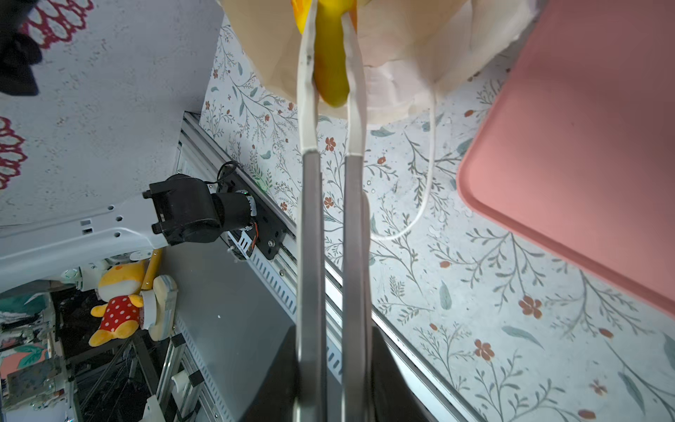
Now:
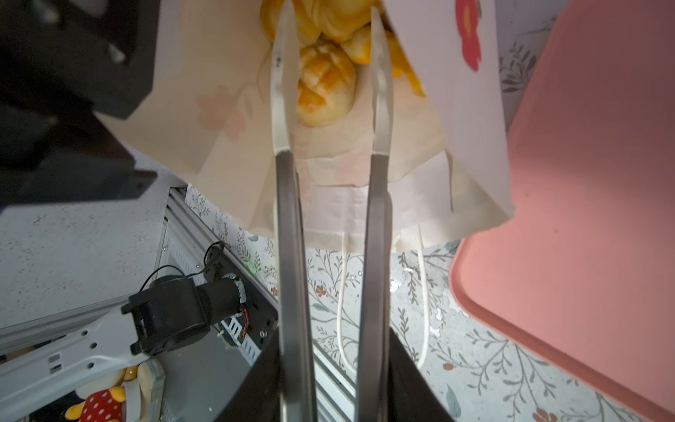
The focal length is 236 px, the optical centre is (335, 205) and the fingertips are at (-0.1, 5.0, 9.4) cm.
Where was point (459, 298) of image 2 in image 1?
[464, 196]
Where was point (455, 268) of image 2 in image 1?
[464, 167]
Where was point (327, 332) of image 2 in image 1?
[332, 241]
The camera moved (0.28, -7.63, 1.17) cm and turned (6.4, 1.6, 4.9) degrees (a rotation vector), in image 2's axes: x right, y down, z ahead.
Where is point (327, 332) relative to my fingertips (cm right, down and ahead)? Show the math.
Same point in image 1: (332, 241)
Lens distortion: small, but non-square pixels can throw off triangulation
Depth ~ 32.3 cm
Right of the camera ~ -1.1 cm
Down from the camera ~ 16.3 cm
Offset = (right, down, depth) - fingertips = (-1.1, 16.3, 32.3) - (-0.1, 5.0, 9.4) = (-1.0, 11.3, 22.9) cm
Between the fingers? no
